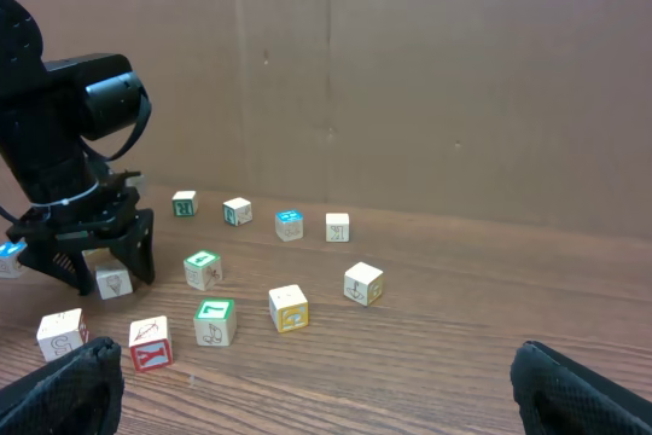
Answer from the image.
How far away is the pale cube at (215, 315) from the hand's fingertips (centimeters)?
Roughly 27.3 cm.
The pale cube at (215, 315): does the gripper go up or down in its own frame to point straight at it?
Down.
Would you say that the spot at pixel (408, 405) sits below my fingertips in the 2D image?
Yes.
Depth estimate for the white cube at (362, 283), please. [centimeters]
Roughly 39.5 cm.
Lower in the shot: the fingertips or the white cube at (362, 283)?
The fingertips.
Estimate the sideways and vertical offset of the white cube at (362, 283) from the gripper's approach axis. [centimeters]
Right: 3.5 cm; down: 15.5 cm.
